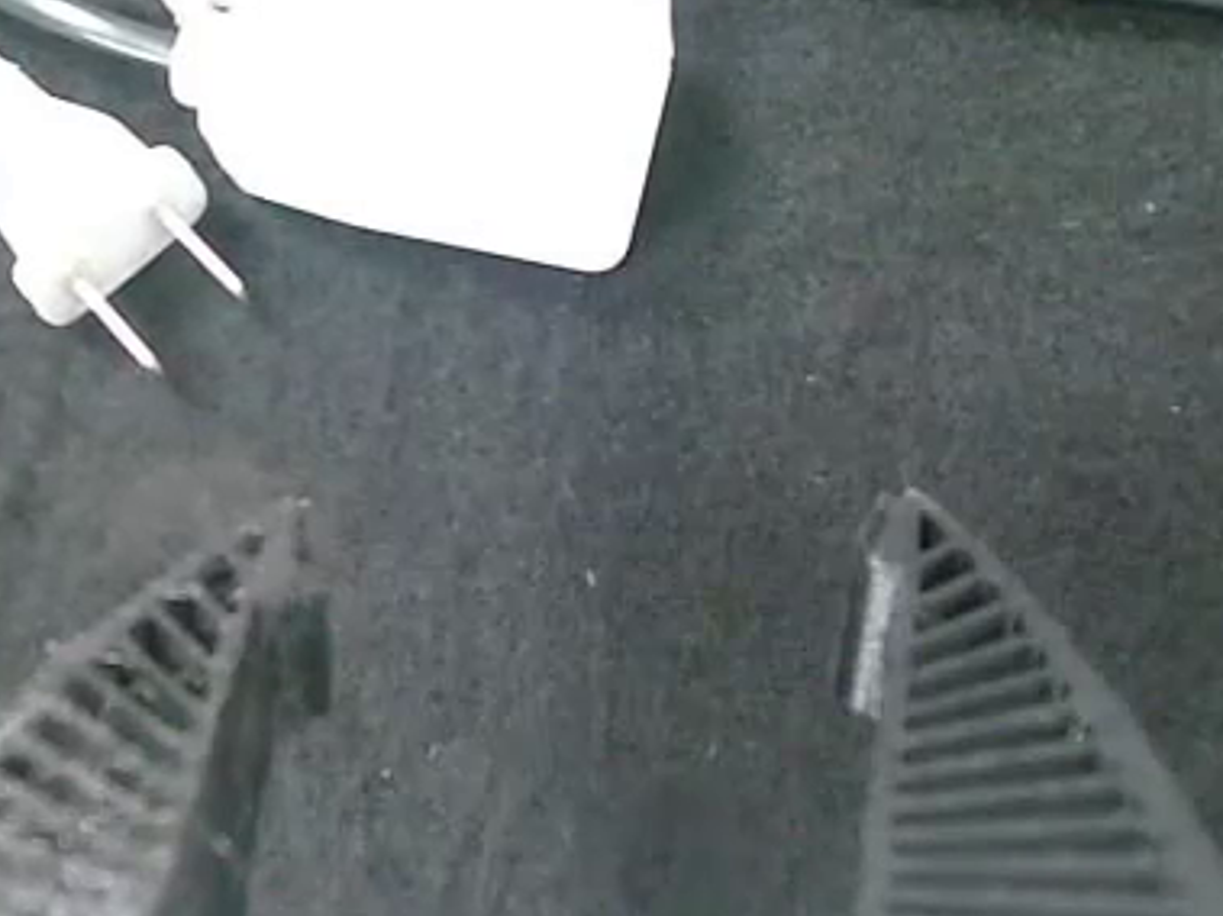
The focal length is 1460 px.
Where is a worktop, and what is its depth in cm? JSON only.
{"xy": [1118, 320], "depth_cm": 16.4}
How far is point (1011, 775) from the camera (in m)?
0.097
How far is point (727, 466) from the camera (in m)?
0.165
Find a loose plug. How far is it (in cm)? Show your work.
Position in the image: (59, 201)
Endpoints: (17, 289), (111, 120)
Span in pixels = sqrt((111 - 17)^2 + (289 - 120)^2) = 193 px
Actual span: about 2.3 cm
Distance from the camera = focal length * actual span / span in pixels = 1460 * 2.3 / 193 = 17.4 cm
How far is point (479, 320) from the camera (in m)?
0.173
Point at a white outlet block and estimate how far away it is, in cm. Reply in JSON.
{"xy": [443, 91], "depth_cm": 16.3}
